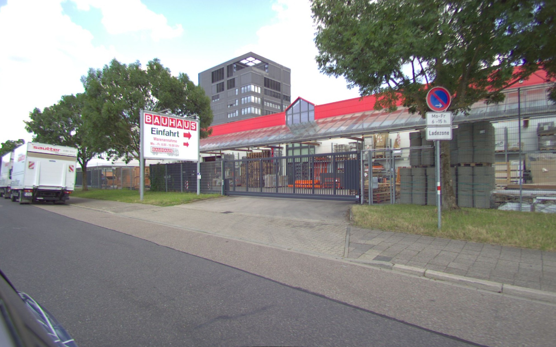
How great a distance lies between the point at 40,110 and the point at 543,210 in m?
38.5

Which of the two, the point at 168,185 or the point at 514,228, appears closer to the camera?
the point at 514,228

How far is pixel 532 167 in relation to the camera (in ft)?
56.1

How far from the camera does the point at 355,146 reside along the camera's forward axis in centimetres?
2793

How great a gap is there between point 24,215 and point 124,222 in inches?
224

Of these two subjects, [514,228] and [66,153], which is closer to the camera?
[514,228]

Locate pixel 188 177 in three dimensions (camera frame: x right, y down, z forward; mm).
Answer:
(-7421, 441, 25309)

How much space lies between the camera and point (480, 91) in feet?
25.3

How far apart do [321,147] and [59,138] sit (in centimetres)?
2638

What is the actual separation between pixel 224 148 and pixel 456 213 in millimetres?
29535

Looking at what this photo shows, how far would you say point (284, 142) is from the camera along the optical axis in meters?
28.5

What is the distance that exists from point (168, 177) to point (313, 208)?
59.0 ft

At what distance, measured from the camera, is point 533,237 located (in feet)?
19.4

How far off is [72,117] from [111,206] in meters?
17.3

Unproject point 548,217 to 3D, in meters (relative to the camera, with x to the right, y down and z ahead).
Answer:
(7.47, 1.19, 7.87)

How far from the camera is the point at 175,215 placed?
40.2 feet

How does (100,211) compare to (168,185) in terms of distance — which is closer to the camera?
(100,211)

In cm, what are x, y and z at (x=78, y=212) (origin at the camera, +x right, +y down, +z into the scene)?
(-976, 193, 1440)

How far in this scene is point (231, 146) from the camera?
34600 millimetres

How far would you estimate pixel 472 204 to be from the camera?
10.7 meters

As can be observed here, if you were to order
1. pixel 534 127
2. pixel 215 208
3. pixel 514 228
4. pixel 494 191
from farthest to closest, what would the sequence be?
1. pixel 534 127
2. pixel 215 208
3. pixel 494 191
4. pixel 514 228

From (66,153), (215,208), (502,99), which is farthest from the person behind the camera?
(66,153)

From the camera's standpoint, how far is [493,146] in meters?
10.1
